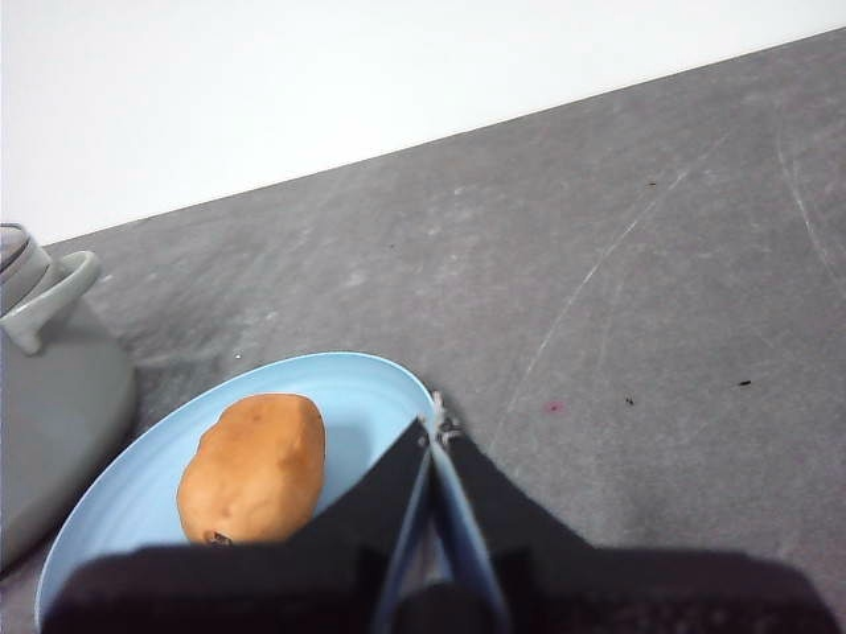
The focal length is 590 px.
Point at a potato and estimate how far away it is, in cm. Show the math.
Pixel: (255, 466)
Edges: (185, 468), (324, 468)
Apparent size = 324 - 185 = 139 px
True size ≈ 6.0 cm
Distance = focal length × true size / apparent size = 590 × 6.0 / 139 = 25.5 cm
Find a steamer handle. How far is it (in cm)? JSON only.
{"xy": [46, 297], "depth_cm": 30.9}
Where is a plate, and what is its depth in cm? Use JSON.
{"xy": [370, 388], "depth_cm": 35.1}
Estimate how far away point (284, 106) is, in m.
0.76
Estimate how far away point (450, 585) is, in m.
0.08
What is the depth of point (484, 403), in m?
0.33
